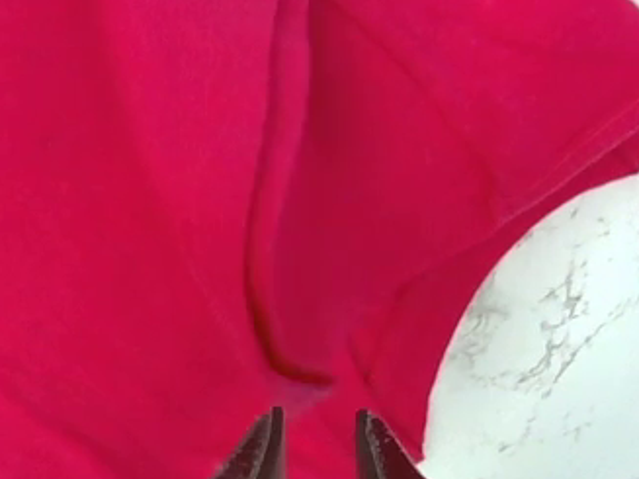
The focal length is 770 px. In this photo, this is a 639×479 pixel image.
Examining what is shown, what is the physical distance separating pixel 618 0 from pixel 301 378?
0.600 ft

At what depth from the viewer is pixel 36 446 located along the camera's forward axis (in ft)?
0.826

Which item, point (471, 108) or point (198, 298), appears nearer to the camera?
point (198, 298)

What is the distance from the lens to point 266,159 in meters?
0.256

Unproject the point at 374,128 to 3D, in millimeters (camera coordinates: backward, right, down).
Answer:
(-280, 20, -39)

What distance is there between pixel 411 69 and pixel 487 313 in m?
0.097

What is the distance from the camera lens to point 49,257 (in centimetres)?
25.1

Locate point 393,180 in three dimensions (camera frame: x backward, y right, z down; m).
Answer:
(-0.282, 0.027, -0.021)

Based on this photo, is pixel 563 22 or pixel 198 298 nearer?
pixel 198 298

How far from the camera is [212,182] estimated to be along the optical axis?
25.0cm

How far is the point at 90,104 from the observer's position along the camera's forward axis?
0.253 meters

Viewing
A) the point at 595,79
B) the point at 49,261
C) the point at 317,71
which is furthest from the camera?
the point at 595,79

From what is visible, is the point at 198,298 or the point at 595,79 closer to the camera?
the point at 198,298

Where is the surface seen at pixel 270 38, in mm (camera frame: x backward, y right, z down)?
(-251, -15, -63)

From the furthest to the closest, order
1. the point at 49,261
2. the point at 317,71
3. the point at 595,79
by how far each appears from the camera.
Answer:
the point at 595,79
the point at 317,71
the point at 49,261

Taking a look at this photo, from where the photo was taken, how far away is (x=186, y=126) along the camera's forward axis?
245 millimetres

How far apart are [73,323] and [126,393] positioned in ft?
0.098

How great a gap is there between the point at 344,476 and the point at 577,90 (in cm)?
17.1

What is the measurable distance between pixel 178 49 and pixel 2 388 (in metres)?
0.123

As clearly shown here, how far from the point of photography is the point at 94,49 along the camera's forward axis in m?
0.253

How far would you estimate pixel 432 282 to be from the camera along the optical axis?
0.947 ft

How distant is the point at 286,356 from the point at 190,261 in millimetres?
46

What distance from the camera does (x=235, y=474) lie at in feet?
0.356
